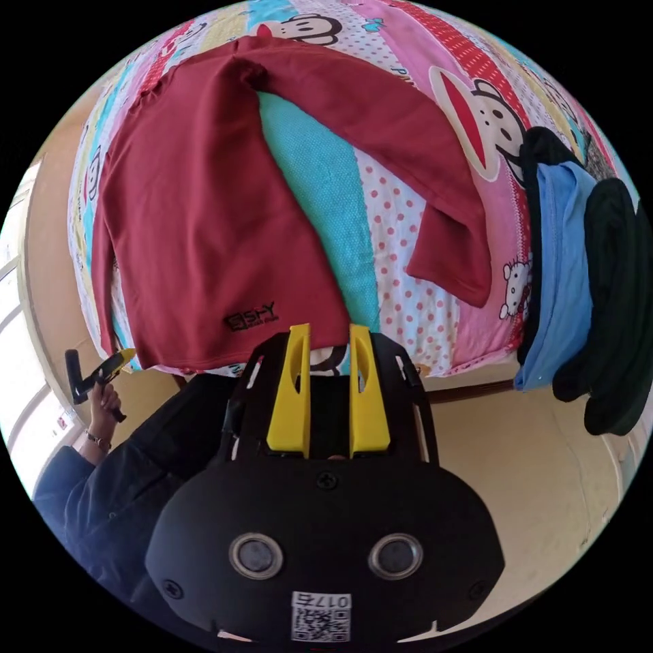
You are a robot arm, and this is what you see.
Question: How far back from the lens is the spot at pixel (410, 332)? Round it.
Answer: 26 cm

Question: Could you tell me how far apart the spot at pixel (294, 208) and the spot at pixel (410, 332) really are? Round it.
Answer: 23 cm

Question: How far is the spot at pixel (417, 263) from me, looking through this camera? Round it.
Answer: 22 cm

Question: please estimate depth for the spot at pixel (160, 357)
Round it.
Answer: 35 cm

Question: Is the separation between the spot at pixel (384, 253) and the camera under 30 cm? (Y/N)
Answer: Y

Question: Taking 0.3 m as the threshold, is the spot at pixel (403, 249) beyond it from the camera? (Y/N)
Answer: N

